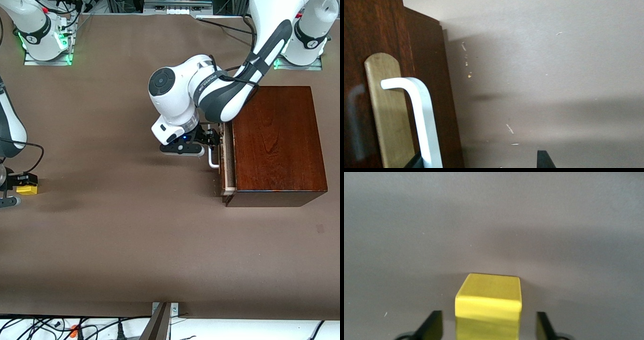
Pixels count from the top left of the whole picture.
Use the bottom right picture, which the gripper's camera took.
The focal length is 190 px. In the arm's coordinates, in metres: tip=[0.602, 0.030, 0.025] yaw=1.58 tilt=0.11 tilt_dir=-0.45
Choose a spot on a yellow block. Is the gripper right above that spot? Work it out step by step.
Yellow block: at (489, 313)
Where the gripper would land: (491, 319)
Offset right in the picture ≈ 0.000 m
Offset up in the picture ≈ 0.015 m
Picture right, in the arm's axes = (cos(yaw), sin(yaw)) = (cos(1.58), sin(1.58)) = (-0.009, 1.000)
Picture up, in the arm's axes = (-sin(yaw), cos(yaw)) = (-1.000, -0.009)
Move = offset right × picture right + offset up × picture up = 0.000 × (-0.009, 1.000) + 0.015 × (-1.000, -0.009) = (-0.015, 0.000) m
Target = tip + move = (0.602, 0.030) + (-0.015, 0.000) = (0.587, 0.030) m
Length of the move = √((-0.015)² + 0.000²) = 0.015 m
Lined up (within 0.02 m)? 0.015 < 0.02, so yes
